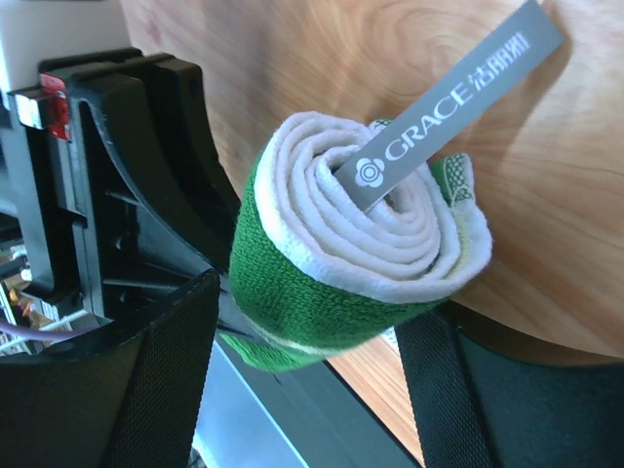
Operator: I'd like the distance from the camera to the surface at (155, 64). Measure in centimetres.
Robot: Somewhere near 14.1 cm.
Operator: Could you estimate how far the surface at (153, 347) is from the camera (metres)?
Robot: About 0.087 m from the camera.
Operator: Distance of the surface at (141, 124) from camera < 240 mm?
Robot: Yes
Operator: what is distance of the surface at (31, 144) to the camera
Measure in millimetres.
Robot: It's roughly 116 mm from the lens.
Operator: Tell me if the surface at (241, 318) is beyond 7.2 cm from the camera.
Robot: Yes
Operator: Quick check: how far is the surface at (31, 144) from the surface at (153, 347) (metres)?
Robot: ~0.079 m
